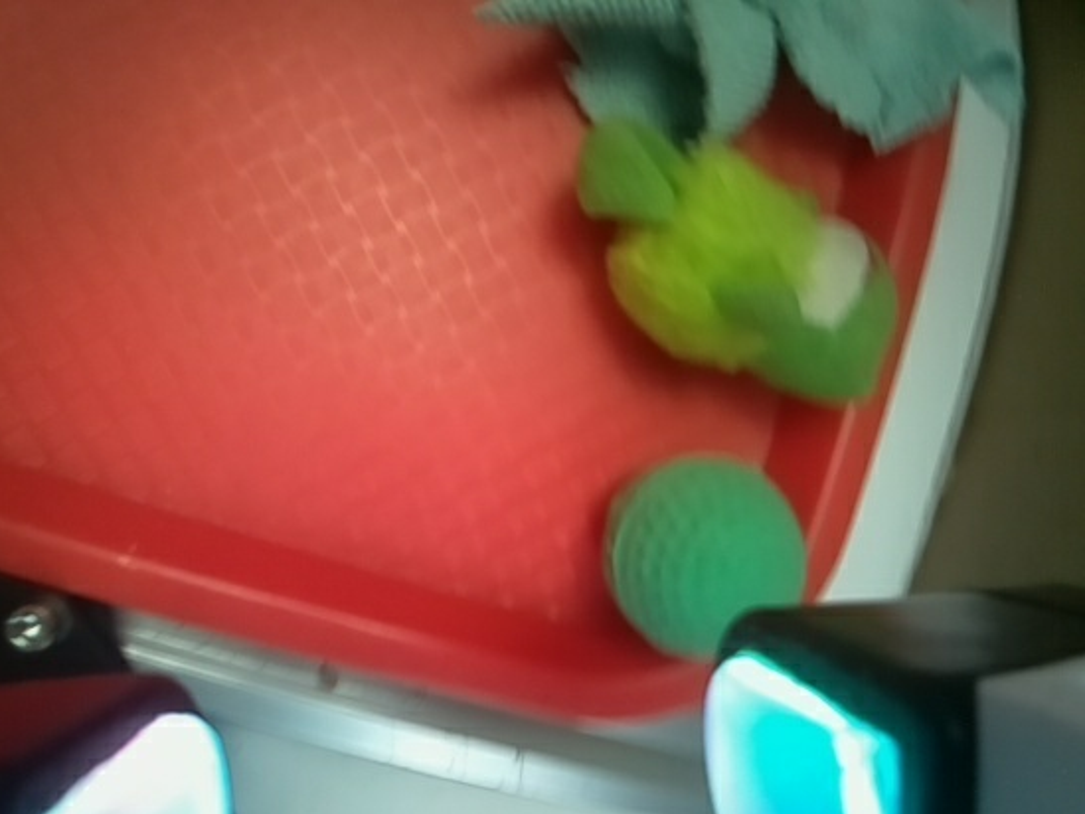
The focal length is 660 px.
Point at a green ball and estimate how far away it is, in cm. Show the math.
Location: (704, 542)
Opposite edges: (617, 603), (784, 497)
Span in pixels = √((784 − 617)² + (603 − 497)²) = 198 px
True span ≈ 4.0 cm
Depth = focal length × true span / span in pixels = 660 × 4.0 / 198 = 13.3 cm
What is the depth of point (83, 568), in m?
0.121
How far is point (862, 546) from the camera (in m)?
0.174
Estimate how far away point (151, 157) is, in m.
0.129
